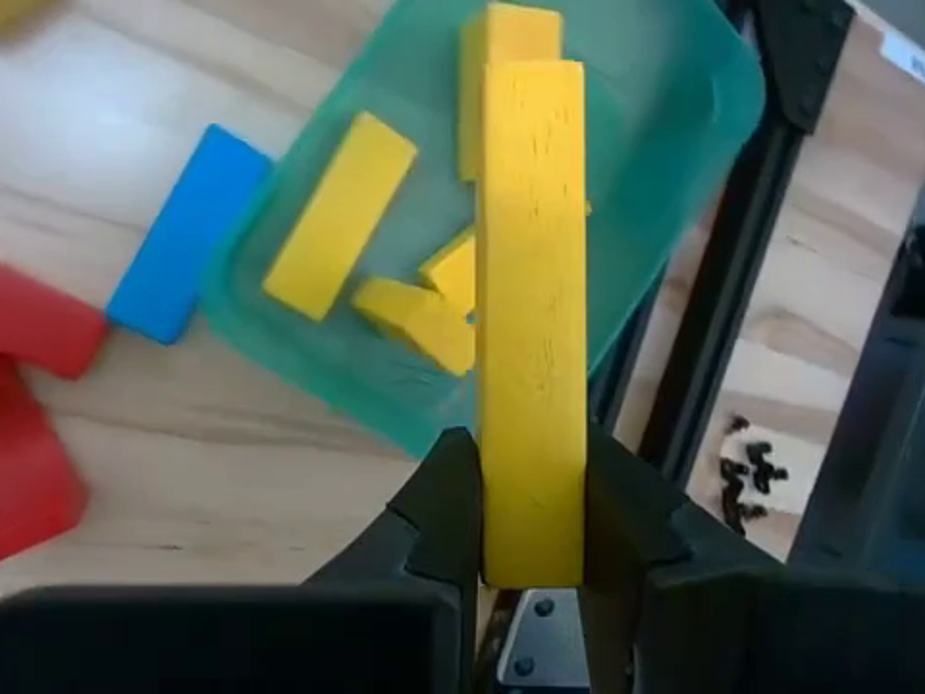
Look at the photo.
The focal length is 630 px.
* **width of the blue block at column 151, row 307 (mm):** 20
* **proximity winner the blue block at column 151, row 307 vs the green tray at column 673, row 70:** blue block
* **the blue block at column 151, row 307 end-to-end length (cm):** 7.3
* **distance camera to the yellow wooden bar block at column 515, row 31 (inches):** 8.8
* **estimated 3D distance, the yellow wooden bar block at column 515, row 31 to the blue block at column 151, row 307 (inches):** 6.3
